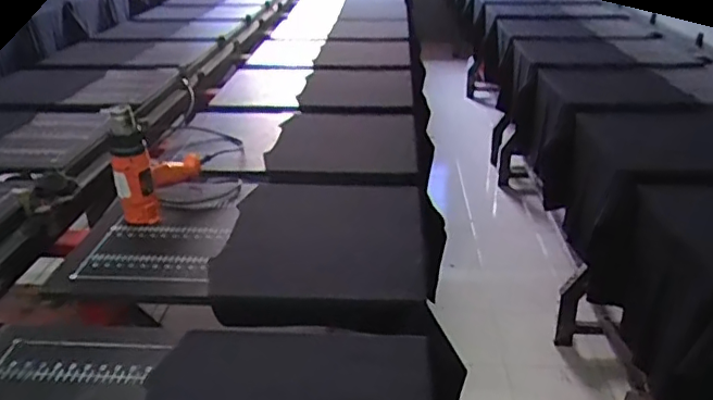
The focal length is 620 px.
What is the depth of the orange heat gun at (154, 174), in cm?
115.1
